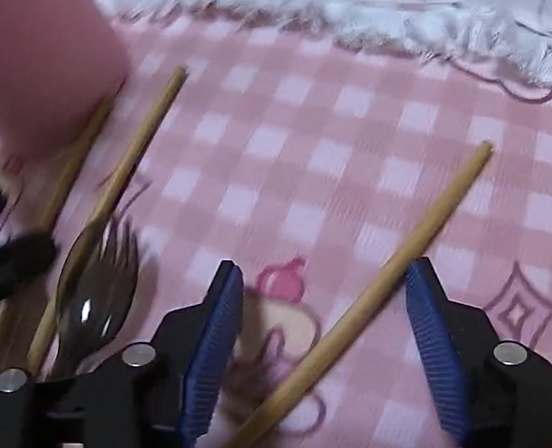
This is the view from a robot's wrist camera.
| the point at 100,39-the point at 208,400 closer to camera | The point at 208,400 |
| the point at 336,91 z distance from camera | 15.6 centimetres |
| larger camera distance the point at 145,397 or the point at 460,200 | The point at 460,200 |
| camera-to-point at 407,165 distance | 13.9 centimetres |
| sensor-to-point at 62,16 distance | 14.6 centimetres |
